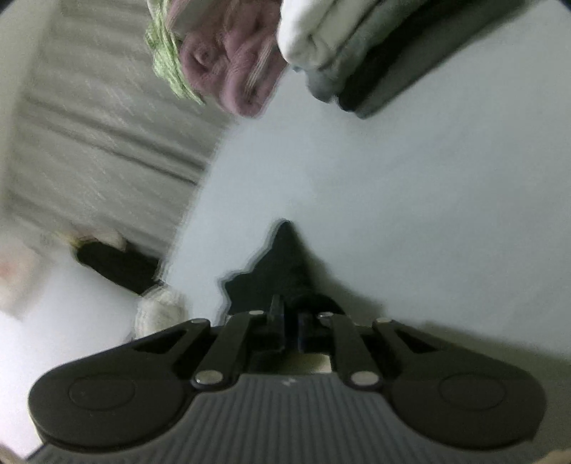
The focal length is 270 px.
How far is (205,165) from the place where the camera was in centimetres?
211.9

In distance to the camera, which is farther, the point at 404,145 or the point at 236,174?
the point at 236,174

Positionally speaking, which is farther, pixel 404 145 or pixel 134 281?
pixel 134 281

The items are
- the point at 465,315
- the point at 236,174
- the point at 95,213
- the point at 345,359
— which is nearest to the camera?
the point at 345,359

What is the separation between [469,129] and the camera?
0.115 m

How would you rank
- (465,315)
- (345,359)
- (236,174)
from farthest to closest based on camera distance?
1. (236,174)
2. (465,315)
3. (345,359)

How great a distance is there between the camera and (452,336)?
0.096 meters

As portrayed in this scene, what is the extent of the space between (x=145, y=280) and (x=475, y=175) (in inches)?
102.92

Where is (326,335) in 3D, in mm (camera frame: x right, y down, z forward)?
(13, 35, 88)

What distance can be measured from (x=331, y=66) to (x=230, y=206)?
0.410 meters

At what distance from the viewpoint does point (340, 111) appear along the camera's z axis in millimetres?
256

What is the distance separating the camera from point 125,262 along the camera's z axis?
2.142 meters

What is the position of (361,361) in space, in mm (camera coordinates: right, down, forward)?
(19, 33, 62)

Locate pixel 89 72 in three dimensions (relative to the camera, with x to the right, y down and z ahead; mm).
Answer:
(-1657, -1366, 1404)

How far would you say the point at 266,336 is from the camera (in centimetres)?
9.0

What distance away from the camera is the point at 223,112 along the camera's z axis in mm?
1957

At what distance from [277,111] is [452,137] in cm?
42.5

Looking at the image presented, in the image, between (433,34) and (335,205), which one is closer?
(433,34)

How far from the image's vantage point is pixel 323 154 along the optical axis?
26.1 cm

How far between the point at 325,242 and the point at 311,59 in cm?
14.5

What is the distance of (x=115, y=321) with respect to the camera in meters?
1.846

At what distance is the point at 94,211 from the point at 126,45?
1.511m

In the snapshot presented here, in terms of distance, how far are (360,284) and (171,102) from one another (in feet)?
7.236
